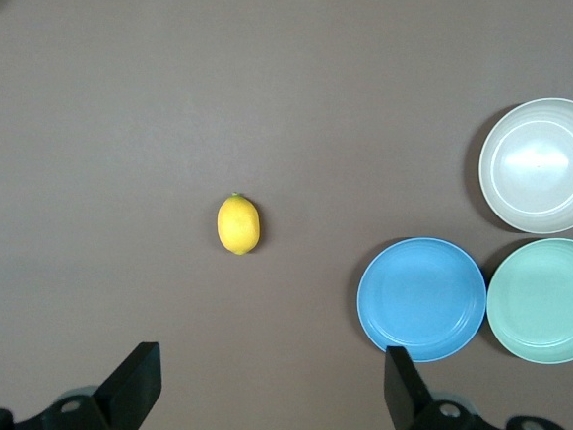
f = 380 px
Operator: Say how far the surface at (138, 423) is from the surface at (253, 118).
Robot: Approx. 51.5 cm
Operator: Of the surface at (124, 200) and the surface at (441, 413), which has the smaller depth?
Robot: The surface at (441, 413)
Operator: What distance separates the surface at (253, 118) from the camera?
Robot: Approx. 59.5 cm
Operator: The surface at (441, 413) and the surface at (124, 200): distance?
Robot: Approx. 60.7 cm
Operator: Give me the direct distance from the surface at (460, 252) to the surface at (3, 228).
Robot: Approx. 73.7 cm
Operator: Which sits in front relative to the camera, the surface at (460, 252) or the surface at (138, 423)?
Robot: The surface at (138, 423)
